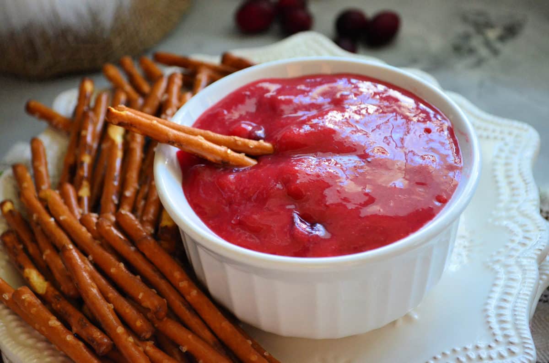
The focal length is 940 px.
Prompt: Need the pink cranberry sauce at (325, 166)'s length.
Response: About 3.2 inches

